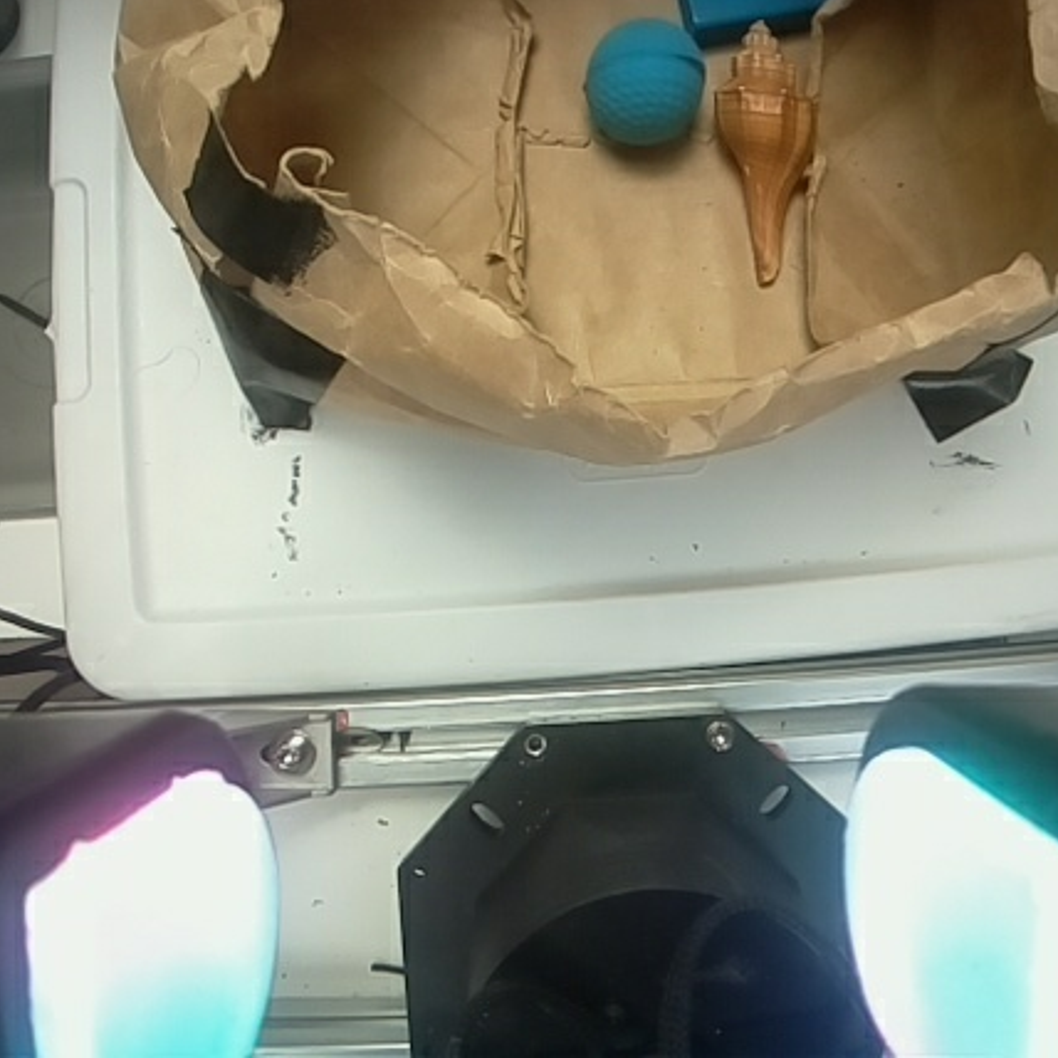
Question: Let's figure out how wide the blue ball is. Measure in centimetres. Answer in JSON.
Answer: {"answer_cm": 3.9}

